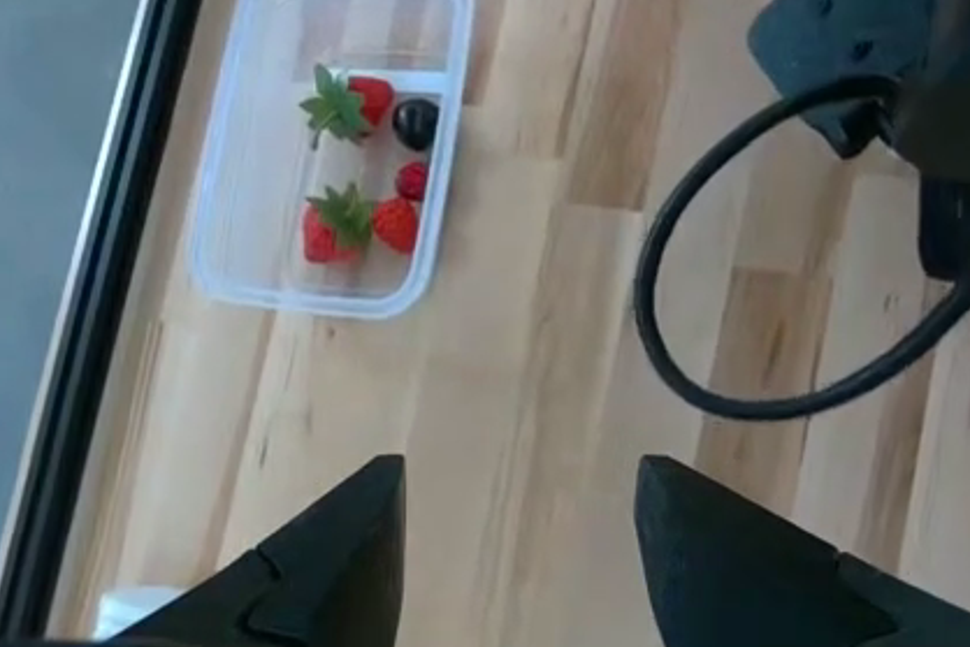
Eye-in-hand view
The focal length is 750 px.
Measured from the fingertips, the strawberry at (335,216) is 12.0 inches away.
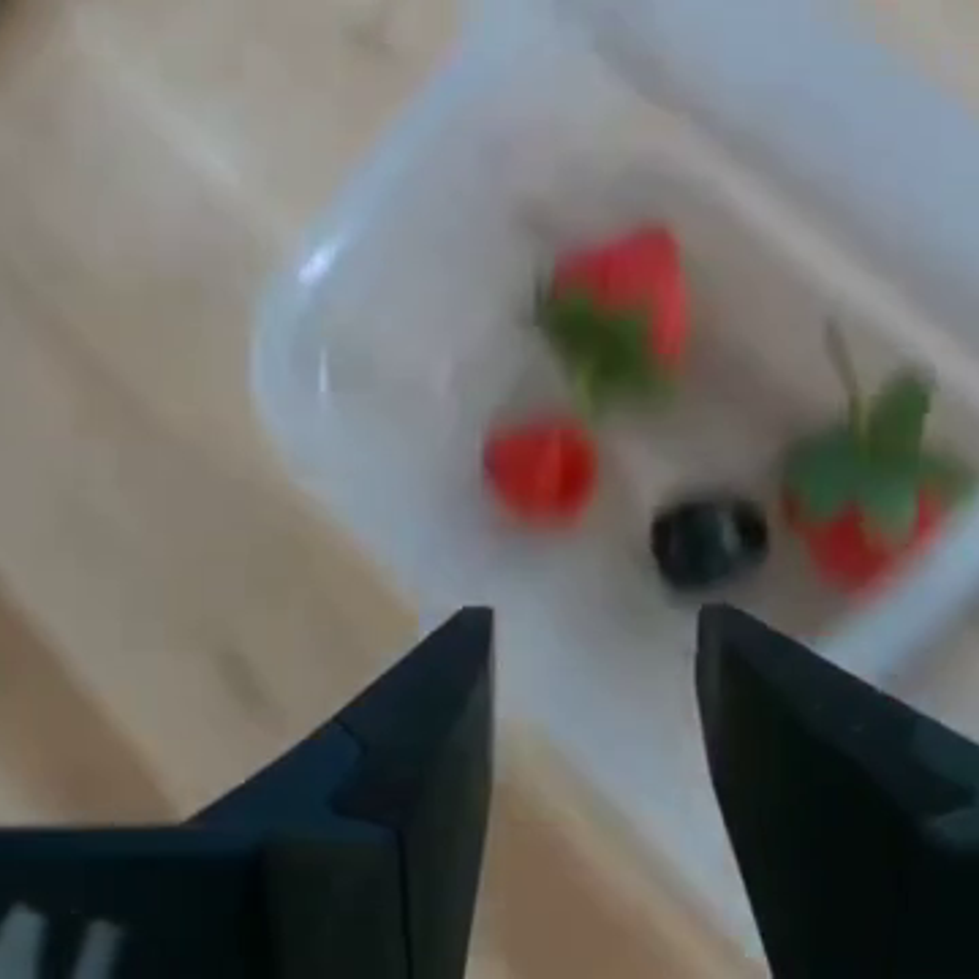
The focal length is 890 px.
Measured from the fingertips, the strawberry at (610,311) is 4.7 inches away.
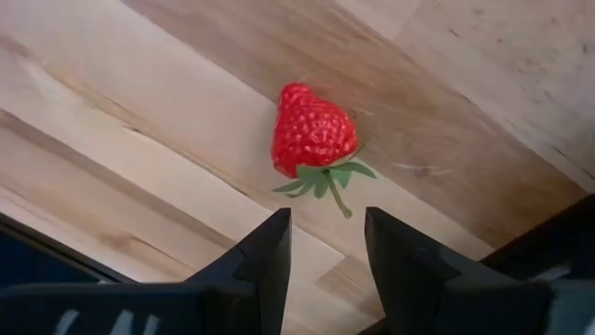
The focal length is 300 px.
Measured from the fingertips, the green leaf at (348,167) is 1.2 inches away.
